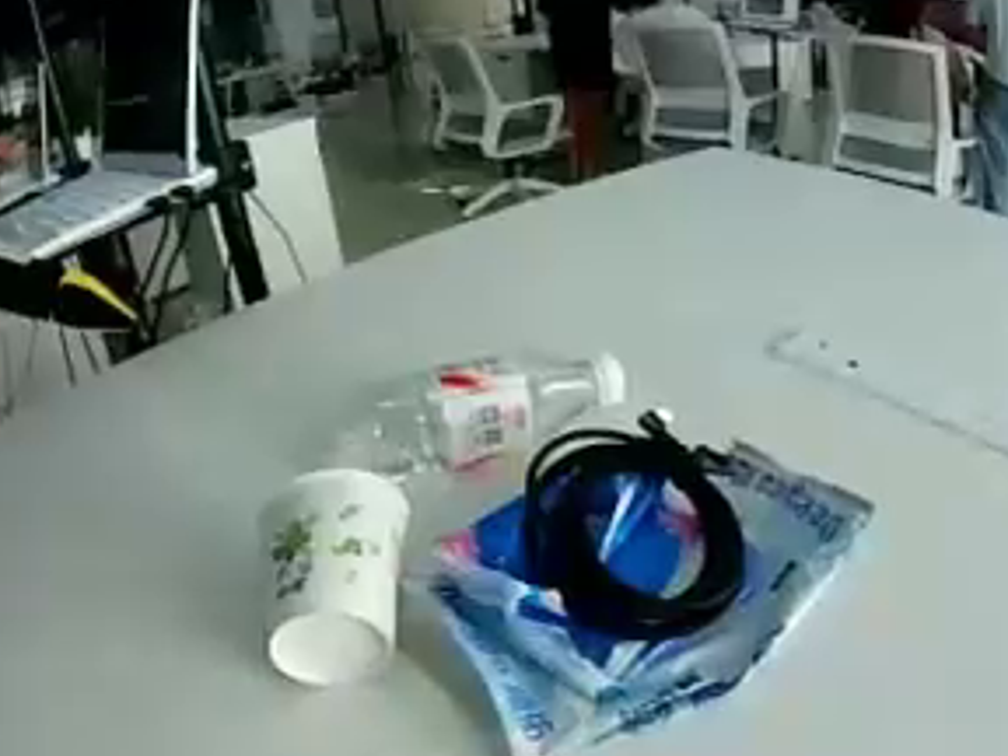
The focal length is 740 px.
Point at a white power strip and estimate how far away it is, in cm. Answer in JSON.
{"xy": [880, 376], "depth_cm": 45.5}
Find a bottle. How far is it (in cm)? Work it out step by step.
Position in the image: (449, 414)
Opposite edges: (341, 444), (626, 373)
Size in the image = sqrt((626 - 341)^2 + (444 - 373)^2) = 294 px
Real size ≈ 17.7 cm
Distance from the camera = focal length * real size / size in the image = 740 * 17.7 / 294 = 44.6 cm
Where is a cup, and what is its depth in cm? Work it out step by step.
Position in the image: (334, 526)
Opposite edges: (336, 470), (336, 684)
Size in the image = 684 - 470 = 214 px
Real size ≈ 9.7 cm
Distance from the camera = focal length * real size / size in the image = 740 * 9.7 / 214 = 33.5 cm
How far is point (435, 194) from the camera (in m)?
3.739
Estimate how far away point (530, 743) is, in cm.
26.5
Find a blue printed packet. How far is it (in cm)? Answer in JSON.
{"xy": [568, 684], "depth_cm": 28.5}
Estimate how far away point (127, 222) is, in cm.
59.0
